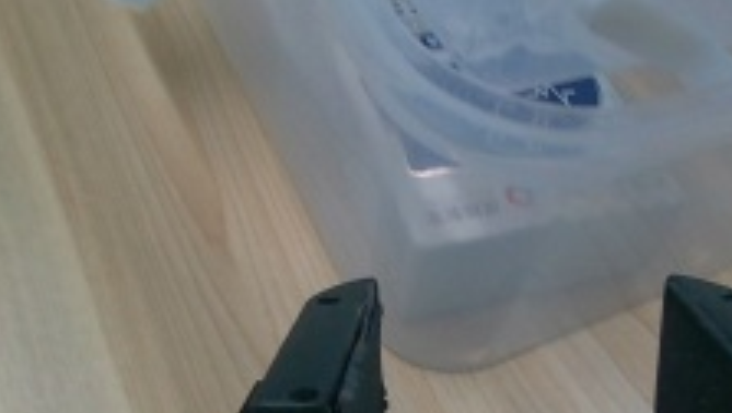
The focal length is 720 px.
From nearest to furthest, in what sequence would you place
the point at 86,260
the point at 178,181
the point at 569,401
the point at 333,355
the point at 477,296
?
the point at 333,355, the point at 477,296, the point at 569,401, the point at 86,260, the point at 178,181

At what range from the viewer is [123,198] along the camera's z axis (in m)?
0.238

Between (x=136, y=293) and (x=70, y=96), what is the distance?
8.6 cm

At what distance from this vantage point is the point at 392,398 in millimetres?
199

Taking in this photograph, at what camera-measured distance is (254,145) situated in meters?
0.258

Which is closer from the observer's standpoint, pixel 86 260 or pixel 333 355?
pixel 333 355

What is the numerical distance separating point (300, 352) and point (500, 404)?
0.434ft

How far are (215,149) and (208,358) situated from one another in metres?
0.081

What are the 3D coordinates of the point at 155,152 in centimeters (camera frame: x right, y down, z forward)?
(-6.8, -1.7, 25.1)

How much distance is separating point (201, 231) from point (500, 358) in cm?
10.1

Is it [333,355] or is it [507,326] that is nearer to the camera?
[333,355]

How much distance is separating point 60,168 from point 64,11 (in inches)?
3.14

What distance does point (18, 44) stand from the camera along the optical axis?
0.279 m

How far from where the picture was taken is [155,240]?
22.9 centimetres

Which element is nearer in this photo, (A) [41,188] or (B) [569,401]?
(B) [569,401]

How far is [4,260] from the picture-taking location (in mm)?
220

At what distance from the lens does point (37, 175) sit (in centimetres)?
24.1

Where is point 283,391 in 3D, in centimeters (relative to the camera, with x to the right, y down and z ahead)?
(-0.8, 1.9, 7.4)

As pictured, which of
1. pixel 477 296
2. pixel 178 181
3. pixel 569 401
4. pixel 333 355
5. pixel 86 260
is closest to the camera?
pixel 333 355

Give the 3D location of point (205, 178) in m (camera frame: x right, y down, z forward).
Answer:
(-0.052, -0.008, 0.246)

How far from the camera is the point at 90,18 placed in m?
0.293

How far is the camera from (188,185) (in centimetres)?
24.4

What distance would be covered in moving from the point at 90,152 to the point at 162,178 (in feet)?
0.083
